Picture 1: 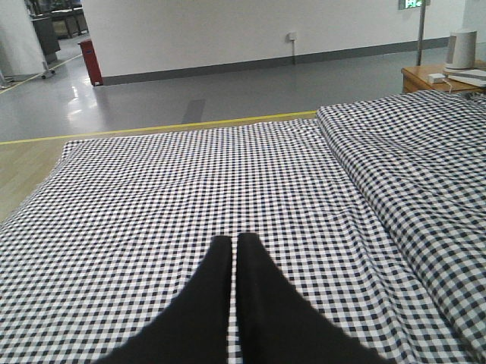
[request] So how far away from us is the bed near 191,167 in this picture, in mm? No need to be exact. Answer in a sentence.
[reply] The camera depth at the bed near 191,167 is 1220 mm.
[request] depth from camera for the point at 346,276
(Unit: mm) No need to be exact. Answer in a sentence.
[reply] As far as I can tell, the point at 346,276 is 710 mm from the camera.
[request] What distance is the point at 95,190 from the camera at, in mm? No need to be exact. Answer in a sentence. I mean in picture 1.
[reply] The point at 95,190 appears at a camera distance of 1168 mm.
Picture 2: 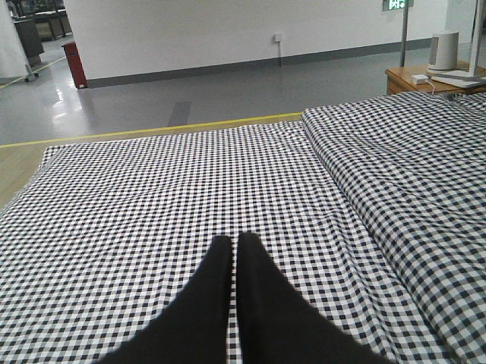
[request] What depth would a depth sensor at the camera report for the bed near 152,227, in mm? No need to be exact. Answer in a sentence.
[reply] The estimated depth of the bed near 152,227 from the camera is 942 mm.
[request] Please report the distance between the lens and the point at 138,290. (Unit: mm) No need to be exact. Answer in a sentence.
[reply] In this image, the depth of the point at 138,290 is roughly 749 mm.
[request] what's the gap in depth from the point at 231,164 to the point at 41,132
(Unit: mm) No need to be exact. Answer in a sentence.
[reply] The depth of the point at 41,132 exceeds that of the point at 231,164 by 2114 mm.
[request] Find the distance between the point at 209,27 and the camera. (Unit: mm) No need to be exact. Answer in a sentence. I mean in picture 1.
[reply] From the lens, the point at 209,27 is about 4319 mm away.
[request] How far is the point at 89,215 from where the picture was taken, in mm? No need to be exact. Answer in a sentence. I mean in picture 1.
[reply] The camera's distance to the point at 89,215 comes out to 1033 mm.
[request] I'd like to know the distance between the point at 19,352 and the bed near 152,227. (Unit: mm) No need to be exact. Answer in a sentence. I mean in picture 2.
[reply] The actual distance between the point at 19,352 and the bed near 152,227 is close to 373 mm.
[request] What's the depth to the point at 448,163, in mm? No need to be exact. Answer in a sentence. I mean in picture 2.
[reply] The distance between the lens and the point at 448,163 is 888 mm.
